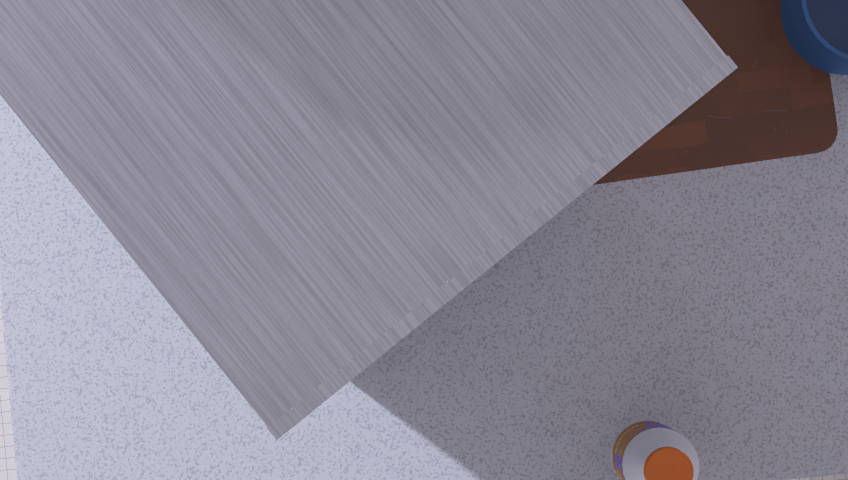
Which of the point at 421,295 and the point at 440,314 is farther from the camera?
the point at 440,314

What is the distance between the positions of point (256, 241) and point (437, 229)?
0.070m

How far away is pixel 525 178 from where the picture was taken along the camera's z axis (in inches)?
32.44

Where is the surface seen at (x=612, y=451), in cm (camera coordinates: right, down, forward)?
(12.9, 14.4, 146.3)

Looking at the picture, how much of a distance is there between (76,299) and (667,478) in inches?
16.92

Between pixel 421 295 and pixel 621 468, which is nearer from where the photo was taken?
pixel 421 295

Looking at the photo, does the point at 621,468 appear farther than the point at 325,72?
Yes

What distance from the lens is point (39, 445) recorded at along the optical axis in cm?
147.4

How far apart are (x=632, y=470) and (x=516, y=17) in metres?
0.598

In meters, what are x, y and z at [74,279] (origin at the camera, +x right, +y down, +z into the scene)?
(-0.241, 0.027, 1.477)

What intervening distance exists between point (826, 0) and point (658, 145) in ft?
0.502

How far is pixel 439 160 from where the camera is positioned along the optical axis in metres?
0.824

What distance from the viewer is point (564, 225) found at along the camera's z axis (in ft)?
4.853

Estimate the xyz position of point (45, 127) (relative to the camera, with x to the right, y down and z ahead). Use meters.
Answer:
(-0.146, -0.043, 0.824)

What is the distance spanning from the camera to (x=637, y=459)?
136.3 centimetres

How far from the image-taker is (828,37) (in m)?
1.478

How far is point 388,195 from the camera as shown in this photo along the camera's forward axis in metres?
0.824

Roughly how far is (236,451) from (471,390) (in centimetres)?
16.7

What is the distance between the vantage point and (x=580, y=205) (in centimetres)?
147.9

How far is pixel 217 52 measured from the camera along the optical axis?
825mm

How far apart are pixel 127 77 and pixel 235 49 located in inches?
1.69
